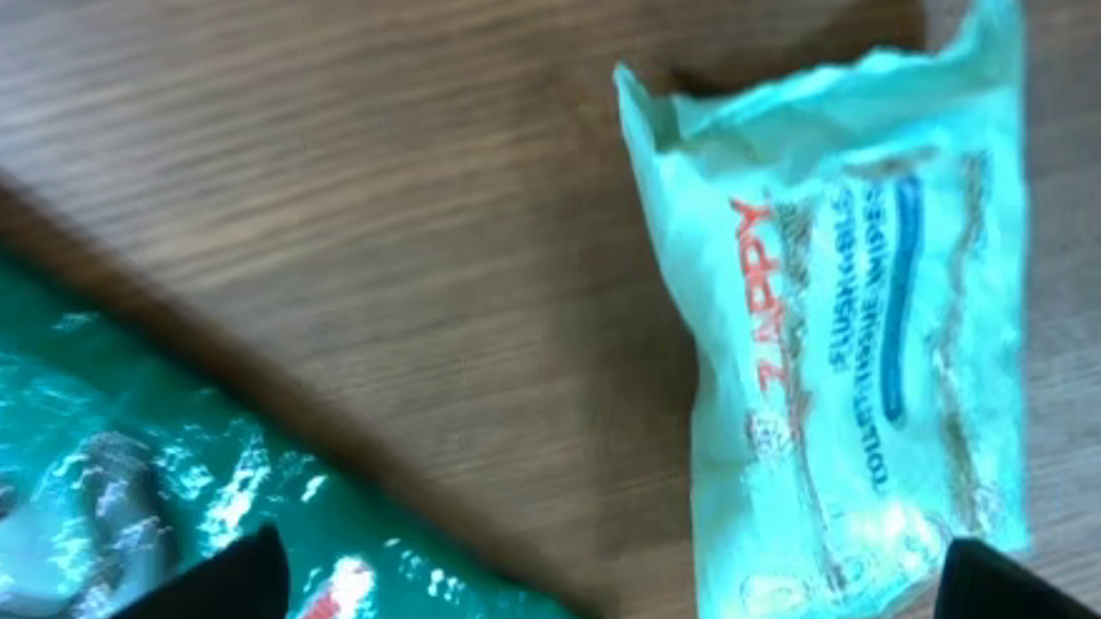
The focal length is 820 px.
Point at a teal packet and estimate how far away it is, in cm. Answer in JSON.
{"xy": [833, 181], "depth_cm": 13.2}
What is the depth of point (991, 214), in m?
0.143
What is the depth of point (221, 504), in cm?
15.6
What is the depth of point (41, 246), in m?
0.148
